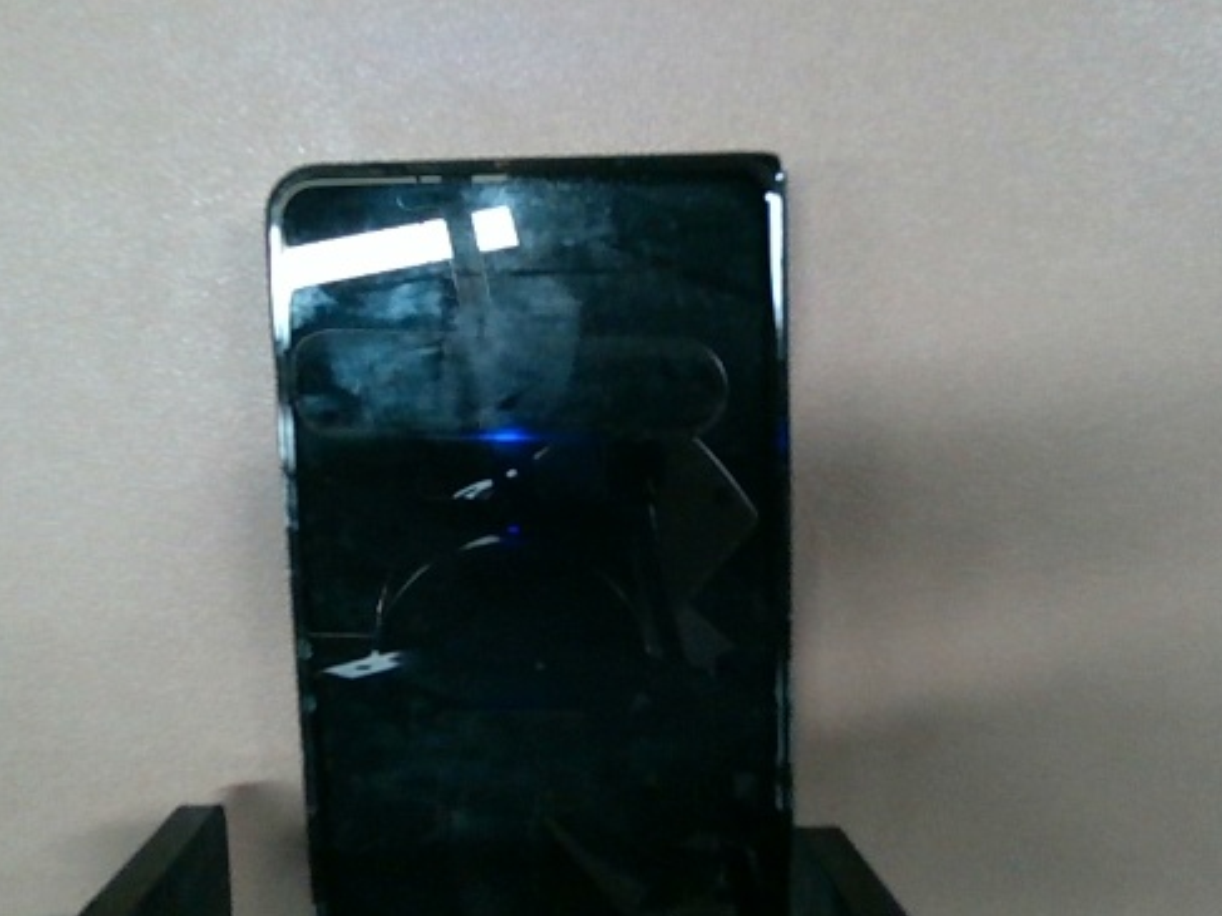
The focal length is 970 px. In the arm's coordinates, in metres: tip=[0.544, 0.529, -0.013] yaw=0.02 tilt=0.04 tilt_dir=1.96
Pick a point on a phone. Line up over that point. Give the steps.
Phone: pixel (533, 352)
Spot straight below the gripper: (521, 836)
Offset right in the picture ≈ 0.005 m
Offset up in the picture ≈ 0.080 m
Picture right, in the arm's axes = (cos(yaw), sin(yaw)) = (cos(0.02), sin(0.02)) = (1.000, 0.020)
Picture up, in the arm's axes = (-sin(yaw), cos(yaw)) = (-0.020, 1.000)
Move = offset right · picture right + offset up · picture up = 0.005 · (1.000, 0.020) + 0.080 · (-0.020, 1.000) = (0.003, 0.080) m
New position = tip + move = (0.544, 0.529) + (0.003, 0.080) = (0.547, 0.609) m
Length of the move = √(0.003² + 0.080²) = 0.080 m
Already lined up (within 0.02 m)? 0.080 ≥ 0.02, so no
